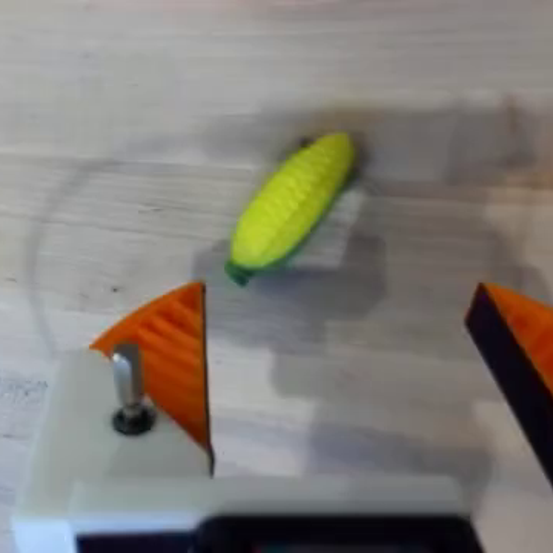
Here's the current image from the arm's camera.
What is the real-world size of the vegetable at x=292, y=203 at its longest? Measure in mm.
94 millimetres
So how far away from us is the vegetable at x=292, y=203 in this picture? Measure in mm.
276 millimetres
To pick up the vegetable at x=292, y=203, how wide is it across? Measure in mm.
35 millimetres
